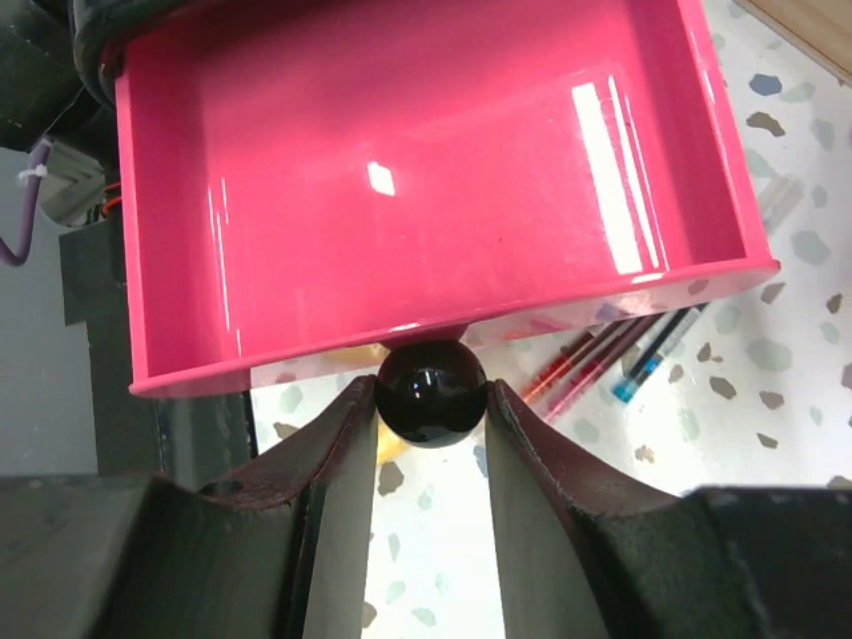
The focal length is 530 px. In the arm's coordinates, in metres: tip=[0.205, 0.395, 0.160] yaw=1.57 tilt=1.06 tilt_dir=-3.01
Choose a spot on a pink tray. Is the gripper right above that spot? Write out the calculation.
Pink tray: pixel (362, 172)
Going straight down, the gripper lands at: (431, 390)
Error right in the picture: about -0.027 m
Error up in the picture: about 0.075 m
Picture right, in the arm's axes = (cos(yaw), sin(yaw)) = (cos(1.57), sin(1.57)) = (0.001, 1.000)
Picture up, in the arm's axes = (-sin(yaw), cos(yaw)) = (-1.000, 0.001)
Move = error right * picture right + error up * picture up = -0.027 * (0.001, 1.000) + 0.075 * (-1.000, 0.001) = (-0.075, -0.027) m
Goal = tip + move = (0.205, 0.395) + (-0.075, -0.027) = (0.130, 0.368) m
Distance to move = sqrt((-0.075)^2 + (-0.027)^2) = 0.080 m
Lined up (within 0.02 m)? 0.080 >= 0.02, so no
